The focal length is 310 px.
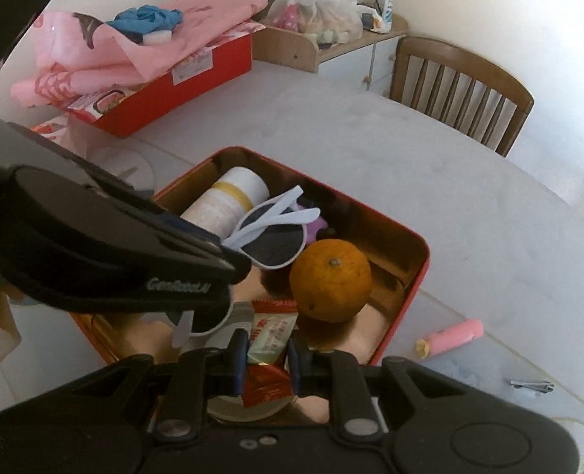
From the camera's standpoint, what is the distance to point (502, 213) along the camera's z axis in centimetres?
31.8

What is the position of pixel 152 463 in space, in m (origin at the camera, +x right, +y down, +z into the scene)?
(-0.024, 0.039, 0.041)

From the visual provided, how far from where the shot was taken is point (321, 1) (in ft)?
1.70

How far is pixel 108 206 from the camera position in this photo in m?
0.08

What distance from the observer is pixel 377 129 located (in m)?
0.40

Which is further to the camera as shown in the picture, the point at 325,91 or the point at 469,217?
the point at 325,91

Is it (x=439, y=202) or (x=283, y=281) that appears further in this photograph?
(x=439, y=202)

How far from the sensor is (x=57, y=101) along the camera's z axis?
0.27m

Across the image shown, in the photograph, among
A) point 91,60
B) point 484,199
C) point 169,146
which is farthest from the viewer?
point 169,146

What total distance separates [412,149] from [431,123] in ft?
0.32

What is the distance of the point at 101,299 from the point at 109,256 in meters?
0.01

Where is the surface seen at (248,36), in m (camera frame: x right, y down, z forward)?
(-0.066, -0.347, 0.464)

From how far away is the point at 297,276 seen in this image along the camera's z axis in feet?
0.65

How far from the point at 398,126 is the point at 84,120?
0.39m

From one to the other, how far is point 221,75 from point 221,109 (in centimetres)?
9.7

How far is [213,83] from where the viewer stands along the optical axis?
18.39 inches

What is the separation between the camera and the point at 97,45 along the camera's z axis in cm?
24.2
